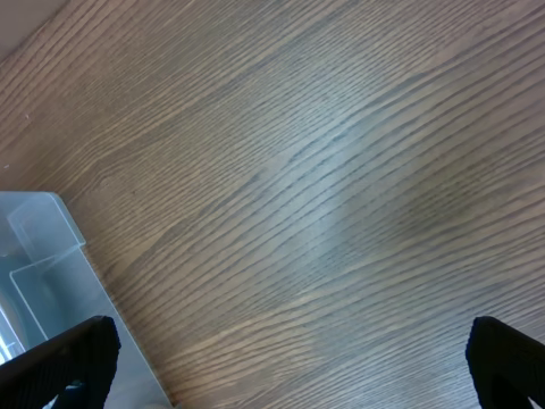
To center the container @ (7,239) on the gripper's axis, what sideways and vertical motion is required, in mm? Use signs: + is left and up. 275, -109
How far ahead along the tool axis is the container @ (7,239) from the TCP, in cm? 23.6
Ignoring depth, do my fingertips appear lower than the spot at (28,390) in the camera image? no
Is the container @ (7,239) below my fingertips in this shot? no
